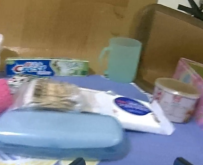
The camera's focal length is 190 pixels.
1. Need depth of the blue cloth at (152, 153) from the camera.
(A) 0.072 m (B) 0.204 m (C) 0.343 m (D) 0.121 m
B
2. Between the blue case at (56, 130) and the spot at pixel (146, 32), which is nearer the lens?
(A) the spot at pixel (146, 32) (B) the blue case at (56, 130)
B
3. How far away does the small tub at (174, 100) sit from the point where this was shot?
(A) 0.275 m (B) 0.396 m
A
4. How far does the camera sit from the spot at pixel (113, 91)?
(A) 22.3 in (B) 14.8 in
B
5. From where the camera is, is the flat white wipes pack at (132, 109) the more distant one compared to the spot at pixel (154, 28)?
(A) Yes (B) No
B
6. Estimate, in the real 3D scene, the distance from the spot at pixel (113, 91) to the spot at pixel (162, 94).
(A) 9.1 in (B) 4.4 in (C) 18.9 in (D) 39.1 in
B
